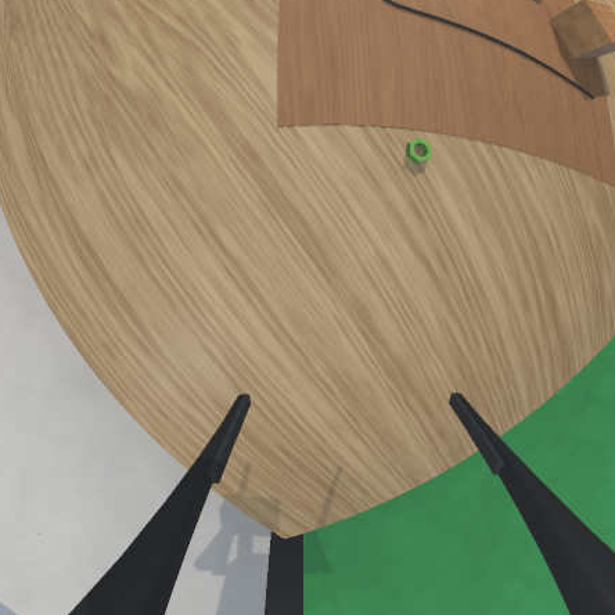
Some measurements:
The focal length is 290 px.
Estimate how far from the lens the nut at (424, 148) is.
About 0.173 m
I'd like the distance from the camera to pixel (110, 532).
About 0.162 m
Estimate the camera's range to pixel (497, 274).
About 0.201 m
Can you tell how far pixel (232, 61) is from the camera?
About 0.159 m
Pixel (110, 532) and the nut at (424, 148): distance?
About 0.408 m
